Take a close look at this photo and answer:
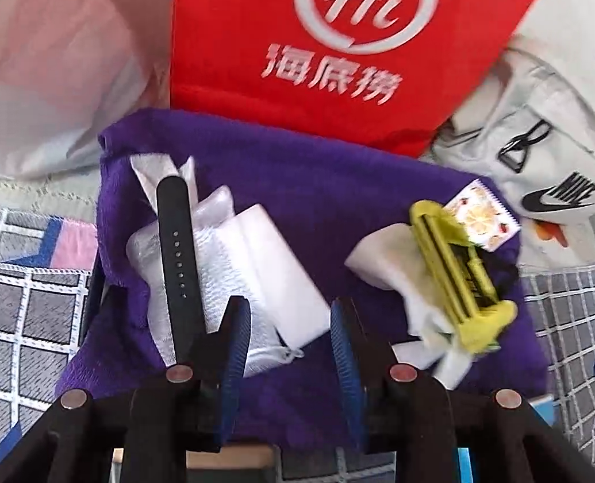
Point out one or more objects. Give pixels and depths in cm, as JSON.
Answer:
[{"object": "purple towel", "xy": [295, 186], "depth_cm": 27.6}, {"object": "white glove", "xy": [387, 267], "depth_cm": 22.4}, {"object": "red Hi paper bag", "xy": [353, 2], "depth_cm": 17.2}, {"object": "white tissue pack", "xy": [250, 261], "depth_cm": 18.7}, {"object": "yellow pouch", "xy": [459, 271], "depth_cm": 21.0}, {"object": "black strap", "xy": [175, 254], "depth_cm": 20.2}]

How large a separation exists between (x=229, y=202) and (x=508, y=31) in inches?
8.75

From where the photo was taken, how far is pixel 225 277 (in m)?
0.188

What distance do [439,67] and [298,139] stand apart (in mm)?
120

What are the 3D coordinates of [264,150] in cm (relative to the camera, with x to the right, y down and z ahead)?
(-2.5, -6.8, 26.1)

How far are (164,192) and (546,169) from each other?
1.160ft

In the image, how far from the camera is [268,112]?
0.839ft

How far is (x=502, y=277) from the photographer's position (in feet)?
0.740

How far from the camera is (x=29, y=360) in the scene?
16.6 centimetres

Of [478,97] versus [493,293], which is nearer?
[493,293]

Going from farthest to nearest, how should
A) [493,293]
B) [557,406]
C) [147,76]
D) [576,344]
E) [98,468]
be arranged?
1. [576,344]
2. [557,406]
3. [147,76]
4. [493,293]
5. [98,468]

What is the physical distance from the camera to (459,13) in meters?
0.173

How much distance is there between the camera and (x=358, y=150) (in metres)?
0.275

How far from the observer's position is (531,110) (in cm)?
26.1

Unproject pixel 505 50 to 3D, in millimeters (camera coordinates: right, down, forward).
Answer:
(186, -165, 239)

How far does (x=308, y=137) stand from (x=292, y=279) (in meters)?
0.127

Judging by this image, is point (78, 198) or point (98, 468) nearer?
point (98, 468)

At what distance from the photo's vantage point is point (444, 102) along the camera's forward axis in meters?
0.246
